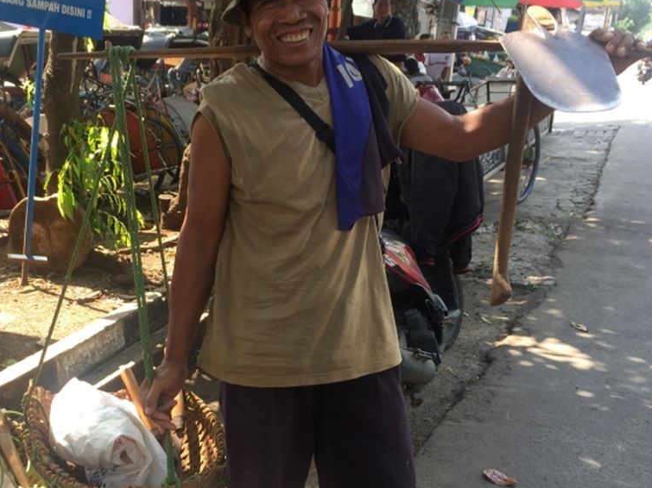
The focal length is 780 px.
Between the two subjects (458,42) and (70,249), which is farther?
(70,249)

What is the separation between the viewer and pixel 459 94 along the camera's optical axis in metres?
7.93

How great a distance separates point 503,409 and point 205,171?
260 centimetres

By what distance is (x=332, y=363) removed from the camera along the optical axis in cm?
178

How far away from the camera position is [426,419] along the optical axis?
3.72 meters

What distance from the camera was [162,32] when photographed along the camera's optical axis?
11.4 m

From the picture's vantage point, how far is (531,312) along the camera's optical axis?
5240mm

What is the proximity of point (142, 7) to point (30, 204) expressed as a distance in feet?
46.3

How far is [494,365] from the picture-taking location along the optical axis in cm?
437

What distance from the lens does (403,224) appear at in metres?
3.89

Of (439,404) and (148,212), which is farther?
(148,212)

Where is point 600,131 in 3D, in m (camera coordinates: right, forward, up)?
(4.77, 14.23, 1.97)

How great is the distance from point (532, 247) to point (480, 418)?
3.27 meters

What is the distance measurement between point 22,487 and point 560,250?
510 cm

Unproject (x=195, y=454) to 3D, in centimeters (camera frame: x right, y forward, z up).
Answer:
(-44, 258, -71)

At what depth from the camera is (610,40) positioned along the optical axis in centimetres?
180

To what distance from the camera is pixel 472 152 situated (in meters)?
1.93

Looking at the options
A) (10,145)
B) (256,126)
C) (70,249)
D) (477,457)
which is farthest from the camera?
(10,145)

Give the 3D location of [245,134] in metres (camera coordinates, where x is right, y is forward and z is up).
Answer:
(-0.17, 1.69, 0.24)

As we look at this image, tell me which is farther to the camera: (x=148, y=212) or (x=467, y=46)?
(x=148, y=212)

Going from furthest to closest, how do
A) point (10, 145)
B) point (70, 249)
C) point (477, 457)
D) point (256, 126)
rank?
point (10, 145) → point (70, 249) → point (477, 457) → point (256, 126)

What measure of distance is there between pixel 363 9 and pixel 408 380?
57.5 feet

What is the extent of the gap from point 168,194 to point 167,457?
558 centimetres
